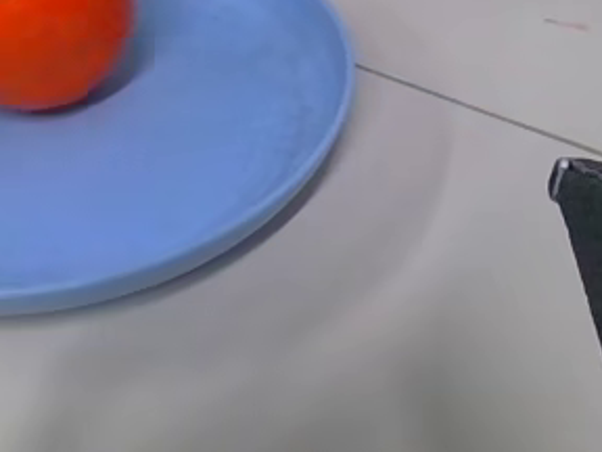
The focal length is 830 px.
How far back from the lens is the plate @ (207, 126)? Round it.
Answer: 10 inches
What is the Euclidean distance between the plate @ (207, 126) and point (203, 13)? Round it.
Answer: 2 inches
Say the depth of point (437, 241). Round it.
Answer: 9 inches
